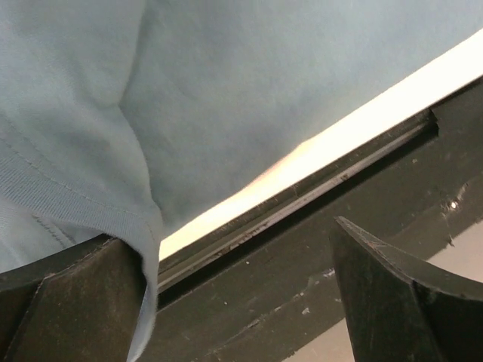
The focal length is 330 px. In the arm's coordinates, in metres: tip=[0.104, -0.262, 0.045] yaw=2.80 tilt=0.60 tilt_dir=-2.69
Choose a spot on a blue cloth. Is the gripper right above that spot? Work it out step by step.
Blue cloth: pixel (237, 90)
Spot straight below the gripper: (216, 189)
Offset right in the image ≈ 0.011 m
Offset up in the image ≈ 0.053 m
Image right, in the arm's axes = (cos(yaw), sin(yaw)) = (cos(2.80), sin(2.80)) = (-0.942, 0.335)
Image up, in the arm's axes = (-sin(yaw), cos(yaw)) = (-0.335, -0.942)
Move = offset right * image right + offset up * image up = 0.011 * (-0.942, 0.335) + 0.053 * (-0.335, -0.942) = (-0.028, -0.046) m
New position = tip + move = (0.104, -0.262) + (-0.028, -0.046) = (0.076, -0.308) m
Length of the move = sqrt((-0.028)^2 + (-0.046)^2) = 0.054 m
Lined up (within 0.02 m)? 0.054 >= 0.02, so no
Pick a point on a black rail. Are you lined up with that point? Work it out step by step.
Black rail: pixel (388, 196)
Spot straight below the gripper: (216, 189)
Offset right in the image ≈ 0.134 m
Offset up in the image ≈ -0.035 m
Image right, in the arm's axes = (cos(yaw), sin(yaw)) = (cos(2.80), sin(2.80)) = (-0.942, 0.335)
Image up, in the arm's axes = (-sin(yaw), cos(yaw)) = (-0.335, -0.942)
Move = offset right * image right + offset up * image up = 0.134 * (-0.942, 0.335) + (-0.035) * (-0.335, -0.942) = (-0.115, 0.078) m
New position = tip + move = (0.104, -0.262) + (-0.115, 0.078) = (-0.011, -0.184) m
Length of the move = sqrt((-0.115)^2 + 0.078^2) = 0.139 m
Lined up (within 0.02 m)? 0.139 >= 0.02, so no
